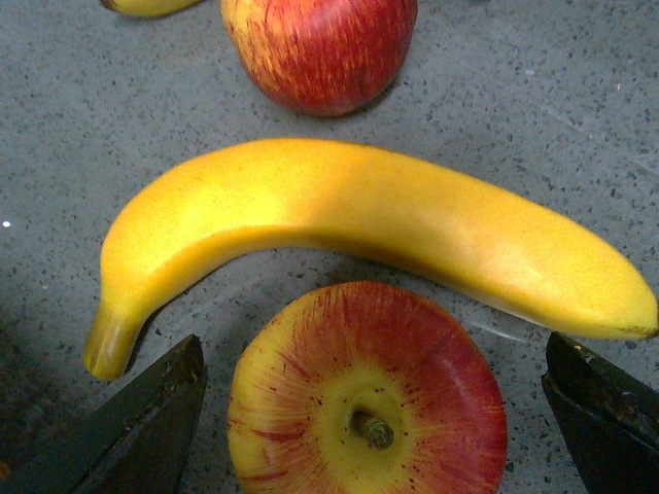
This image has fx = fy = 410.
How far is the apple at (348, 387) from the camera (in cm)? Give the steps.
Actual span ≈ 6.0 cm
Endpoints: (232, 387), (497, 387)
Apparent span = 497 - 232 = 265 px
Depth = focal length × actual span / apparent span = 410 × 6.0 / 265 = 9.3 cm
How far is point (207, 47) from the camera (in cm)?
20.9
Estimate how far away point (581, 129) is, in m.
0.17
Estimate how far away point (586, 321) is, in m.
0.12
